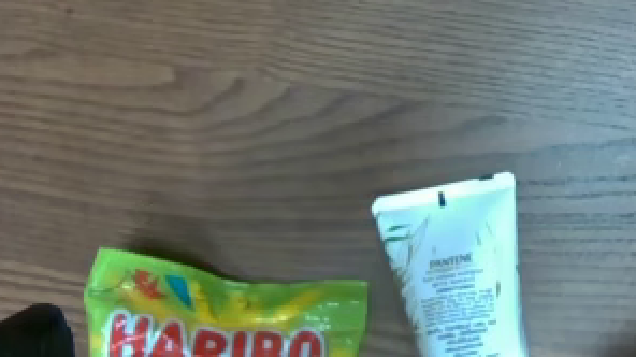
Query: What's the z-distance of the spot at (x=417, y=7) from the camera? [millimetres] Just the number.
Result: 379
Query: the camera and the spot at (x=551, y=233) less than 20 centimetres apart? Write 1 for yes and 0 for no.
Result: 0
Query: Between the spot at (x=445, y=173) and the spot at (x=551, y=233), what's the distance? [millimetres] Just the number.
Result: 65
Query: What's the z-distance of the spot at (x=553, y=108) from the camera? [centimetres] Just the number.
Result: 36.4
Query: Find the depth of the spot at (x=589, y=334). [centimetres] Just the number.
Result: 36.4
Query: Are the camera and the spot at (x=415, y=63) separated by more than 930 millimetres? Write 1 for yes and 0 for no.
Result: 0
